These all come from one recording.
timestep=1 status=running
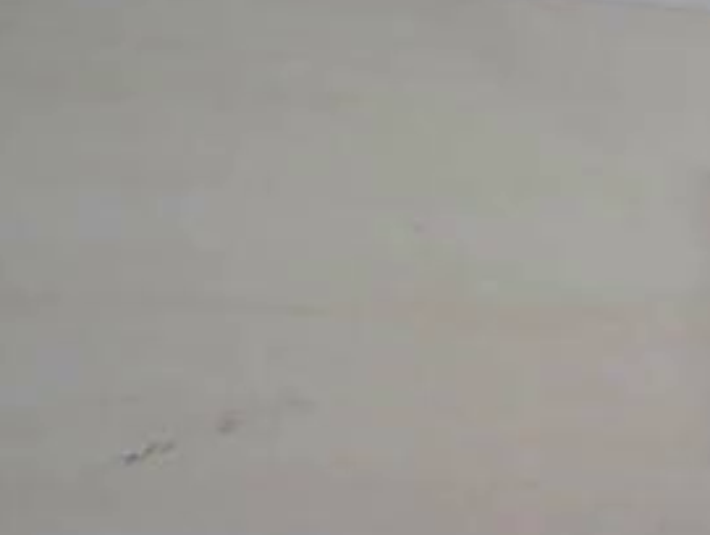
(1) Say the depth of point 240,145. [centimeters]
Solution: 53 cm
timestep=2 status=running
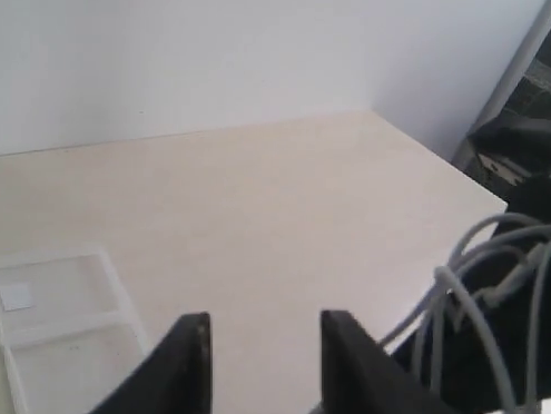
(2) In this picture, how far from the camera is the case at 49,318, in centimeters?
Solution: 48 cm
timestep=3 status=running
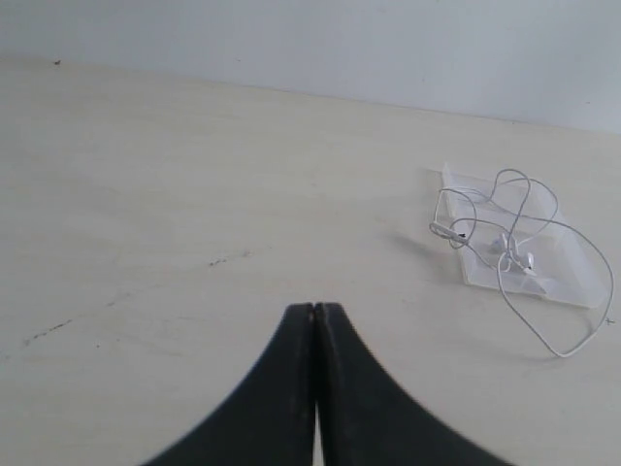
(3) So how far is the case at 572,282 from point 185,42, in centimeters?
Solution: 52 cm
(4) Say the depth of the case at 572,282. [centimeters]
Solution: 43 cm
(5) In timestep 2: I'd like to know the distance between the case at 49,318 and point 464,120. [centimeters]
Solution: 126 cm
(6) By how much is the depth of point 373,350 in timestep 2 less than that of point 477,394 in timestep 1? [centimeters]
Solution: 31 cm
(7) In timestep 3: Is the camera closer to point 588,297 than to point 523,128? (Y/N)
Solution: Y
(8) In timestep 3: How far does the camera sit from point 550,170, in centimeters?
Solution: 60 cm
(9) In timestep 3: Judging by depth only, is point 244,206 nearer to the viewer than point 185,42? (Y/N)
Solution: Y
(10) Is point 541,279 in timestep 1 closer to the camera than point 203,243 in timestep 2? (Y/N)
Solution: Y
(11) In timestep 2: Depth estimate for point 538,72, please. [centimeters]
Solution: 327 cm
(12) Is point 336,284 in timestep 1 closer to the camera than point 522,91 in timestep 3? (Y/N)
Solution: Y
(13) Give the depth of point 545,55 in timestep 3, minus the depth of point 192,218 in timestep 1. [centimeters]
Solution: 18 cm
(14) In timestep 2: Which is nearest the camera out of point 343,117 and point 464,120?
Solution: point 343,117
